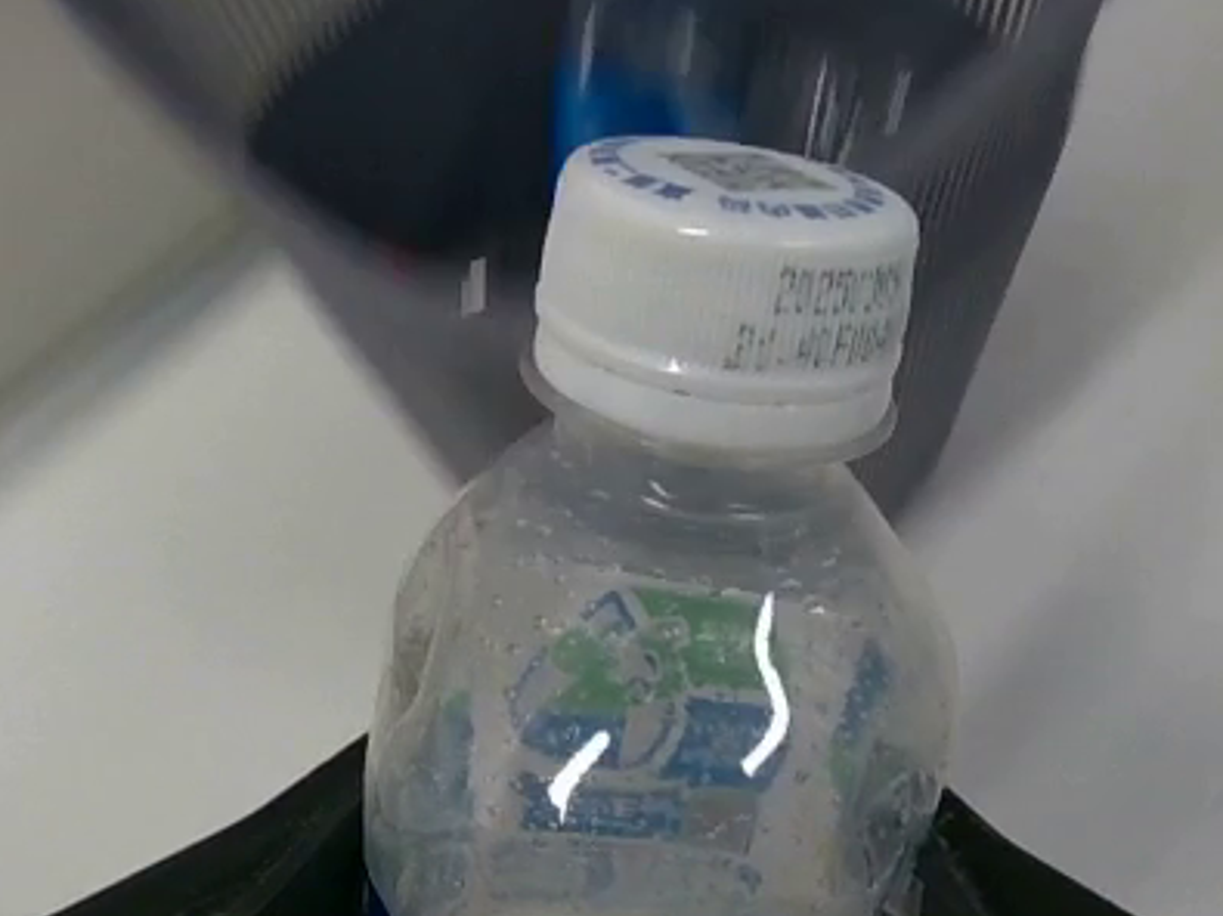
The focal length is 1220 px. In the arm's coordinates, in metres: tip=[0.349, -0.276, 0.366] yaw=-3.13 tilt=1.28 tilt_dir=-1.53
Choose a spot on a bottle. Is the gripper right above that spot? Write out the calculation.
Bottle: pixel (661, 741)
Going straight down, the gripper lands at: (641, 763)
Error right in the image: about 0.008 m
Error up in the image: about -0.013 m
Image right, in the arm's axes = (cos(yaw), sin(yaw)) = (cos(-3.13), sin(-3.13)) = (-1.000, -0.012)
Image up, in the arm's axes = (-sin(yaw), cos(yaw)) = (0.012, -1.000)
Move = error right * image right + error up * image up = 0.008 * (-1.000, -0.012) + (-0.013) * (0.012, -1.000) = (-0.008, 0.013) m
New position = tip + move = (0.349, -0.276) + (-0.008, 0.013) = (0.341, -0.263) m
Distance to move = sqrt((-0.008)^2 + 0.013^2) = 0.015 m
Lined up (within 0.02 m)? 0.015 < 0.02, so yes
